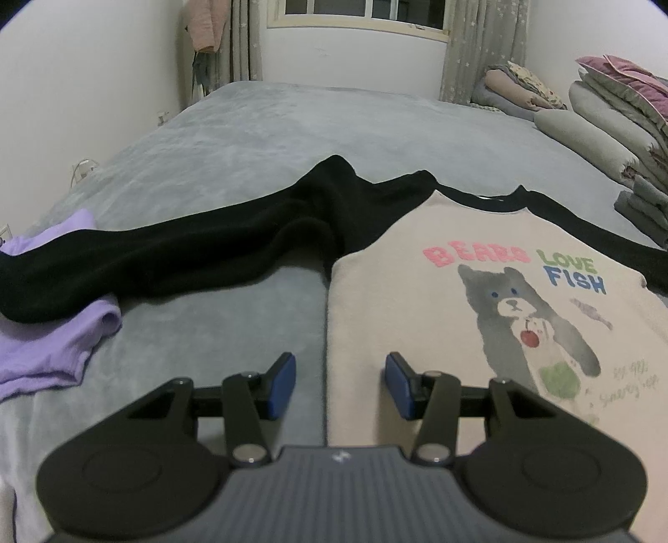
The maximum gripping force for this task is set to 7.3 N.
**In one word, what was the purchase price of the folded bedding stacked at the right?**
Unknown

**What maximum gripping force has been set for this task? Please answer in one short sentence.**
The maximum gripping force is set to 7.3 N.

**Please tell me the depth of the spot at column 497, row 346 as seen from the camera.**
About 6.4 inches.

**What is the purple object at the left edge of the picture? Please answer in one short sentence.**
It is a crumpled piece of purple fabric.

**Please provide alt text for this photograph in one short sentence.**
A black robotic gripper faces clothing laid out on a soft, grey surface in a room with a curtained window.

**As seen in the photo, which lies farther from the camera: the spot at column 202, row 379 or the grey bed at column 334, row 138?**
The grey bed at column 334, row 138.

